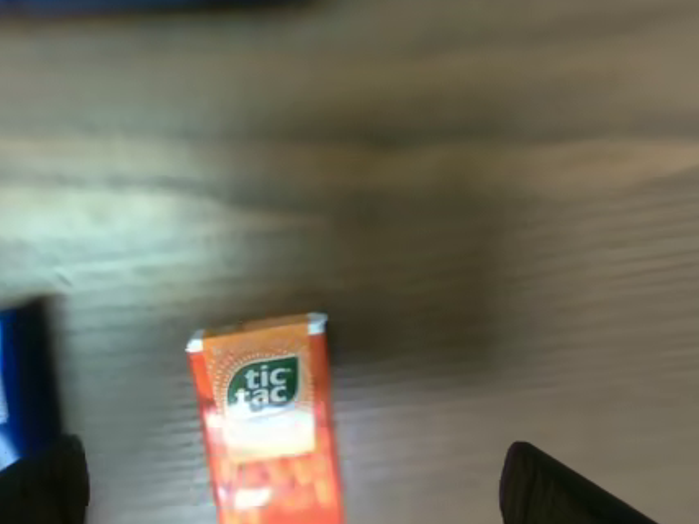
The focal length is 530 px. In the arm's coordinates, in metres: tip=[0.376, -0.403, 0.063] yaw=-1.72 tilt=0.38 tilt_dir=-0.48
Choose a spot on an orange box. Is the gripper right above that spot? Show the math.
Orange box: pixel (264, 428)
Spot straight below the gripper: (262, 376)
Offset right in the image ≈ 0.001 m
Offset up in the image ≈ -0.015 m
Image right, in the arm's axes = (cos(yaw), sin(yaw)) = (cos(-1.72), sin(-1.72)) = (-0.149, -0.989)
Image up, in the arm's axes = (-sin(yaw), cos(yaw)) = (0.989, -0.149)
Move = offset right · image right + offset up · image up = 0.001 · (-0.149, -0.989) + (-0.015) · (0.989, -0.149) = (-0.015, 0.001) m
Goal = tip + move = (0.376, -0.403) + (-0.015, 0.001) = (0.361, -0.402) m
Length of the move = √((-0.015)² + 0.001²) = 0.015 m
Lined up (within 0.02 m)? 0.015 < 0.02, so yes
